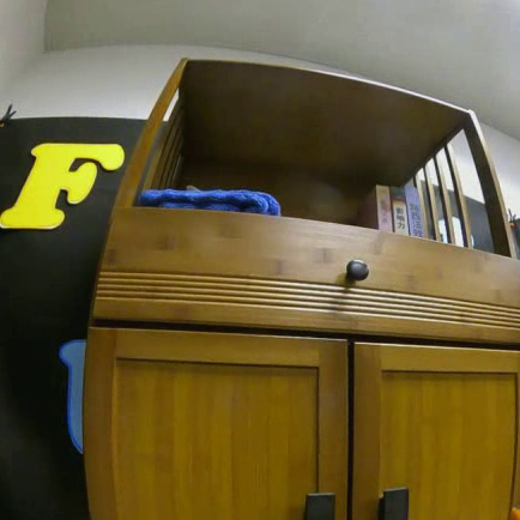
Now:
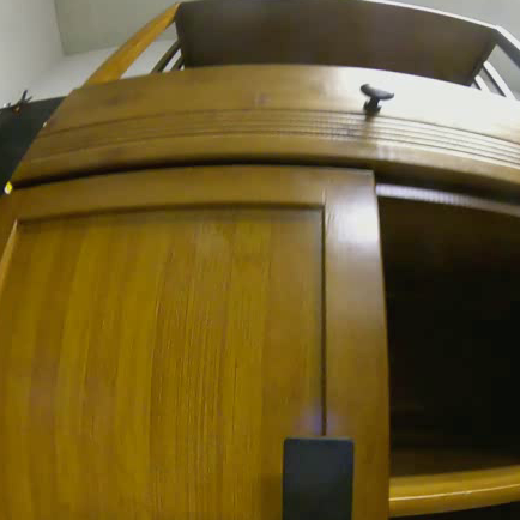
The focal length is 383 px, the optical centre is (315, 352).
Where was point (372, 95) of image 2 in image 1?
[354, 273]
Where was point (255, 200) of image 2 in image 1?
[281, 364]
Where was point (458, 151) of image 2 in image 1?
[405, 314]
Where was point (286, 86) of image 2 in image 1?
[295, 255]
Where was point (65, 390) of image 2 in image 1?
[178, 471]
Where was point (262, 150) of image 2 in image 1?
[283, 323]
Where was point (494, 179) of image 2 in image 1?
[424, 336]
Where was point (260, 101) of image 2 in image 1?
[278, 270]
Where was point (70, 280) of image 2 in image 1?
[171, 409]
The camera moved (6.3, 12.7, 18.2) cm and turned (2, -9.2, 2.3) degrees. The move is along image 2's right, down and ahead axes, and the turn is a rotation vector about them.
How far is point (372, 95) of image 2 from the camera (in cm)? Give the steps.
Same point in image 1: (354, 273)
Lens distortion: too large to triangulate
Estimated depth ~ 22.4 cm
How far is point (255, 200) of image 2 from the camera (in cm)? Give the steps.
Same point in image 1: (281, 364)
Lens distortion: too large to triangulate
Estimated depth ~ 20.6 cm
